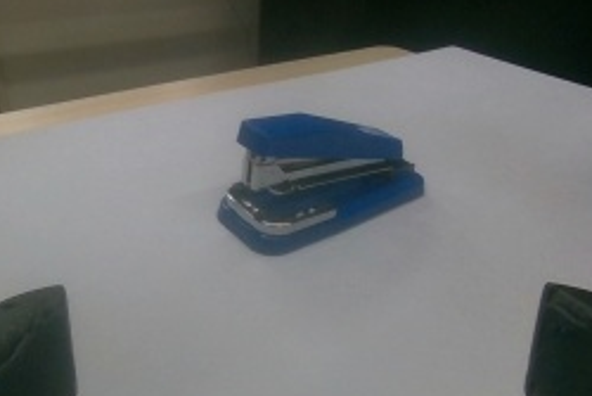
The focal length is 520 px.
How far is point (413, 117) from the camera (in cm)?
43.7
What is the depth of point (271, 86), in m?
0.481
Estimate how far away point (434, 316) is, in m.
0.246
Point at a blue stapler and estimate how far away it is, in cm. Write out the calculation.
Pixel: (327, 174)
Edge pixels: (221, 204), (391, 136)
Size in the image = √((391 − 221)² + (204 − 136)²) = 183 px
True size ≈ 11.1 cm
Depth = focal length × true size / size in the image = 520 × 11.1 / 183 = 31.5 cm
